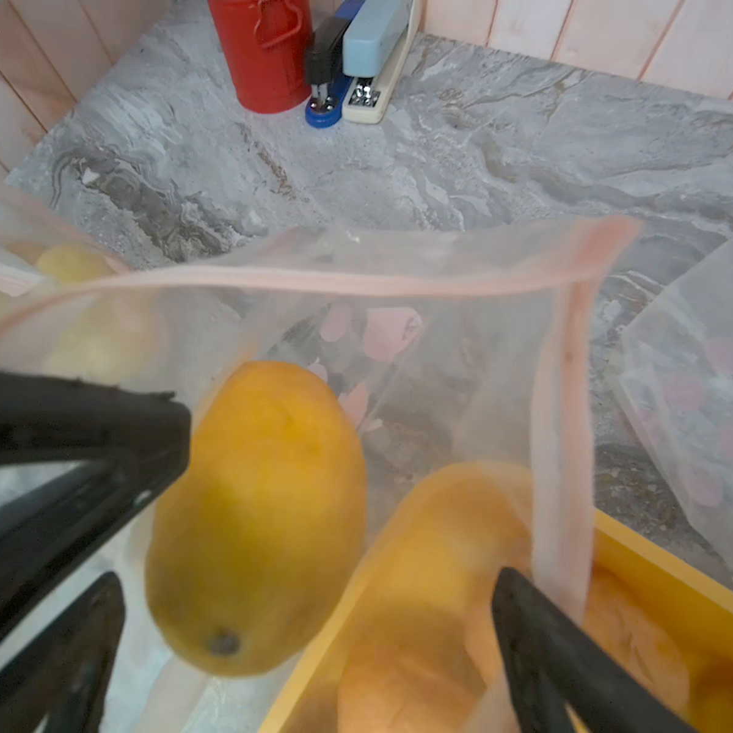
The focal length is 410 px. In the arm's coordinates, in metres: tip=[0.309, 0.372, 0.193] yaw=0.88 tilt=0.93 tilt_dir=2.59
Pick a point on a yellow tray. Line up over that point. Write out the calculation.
Yellow tray: pixel (720, 642)
Where the gripper would land: (325, 592)
Error right in the image ≈ 0.164 m
Error up in the image ≈ -0.020 m
Image right, in the arm's axes = (cos(yaw), sin(yaw)) = (cos(0.88), sin(0.88)) = (0.637, 0.771)
Image up, in the arm's axes = (-sin(yaw), cos(yaw)) = (-0.771, 0.637)
Move = error right · image right + error up · image up = 0.164 · (0.637, 0.771) + (-0.020) · (-0.771, 0.637) = (0.120, 0.114) m
Goal = tip + move = (0.309, 0.372) + (0.120, 0.114) = (0.429, 0.486) m
Length of the move = √(0.120² + 0.114²) = 0.166 m
Lined up before moving (within 0.02 m)? 0.166 ≥ 0.02, so no
